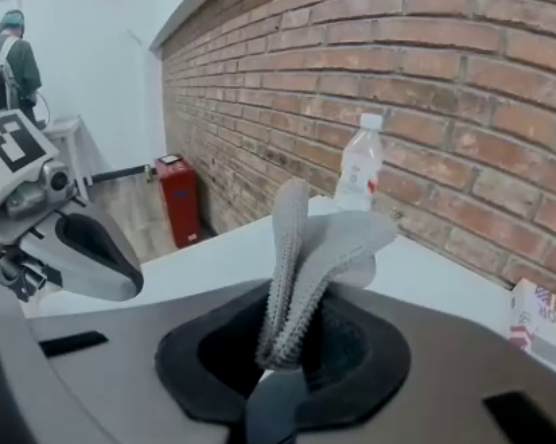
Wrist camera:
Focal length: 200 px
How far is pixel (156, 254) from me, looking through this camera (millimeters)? 1303 mm.
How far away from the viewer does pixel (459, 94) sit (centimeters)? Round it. 22 cm.
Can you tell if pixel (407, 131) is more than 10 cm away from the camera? Yes.
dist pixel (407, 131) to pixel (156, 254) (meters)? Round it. 1.50 m.
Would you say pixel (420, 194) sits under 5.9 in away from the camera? No.
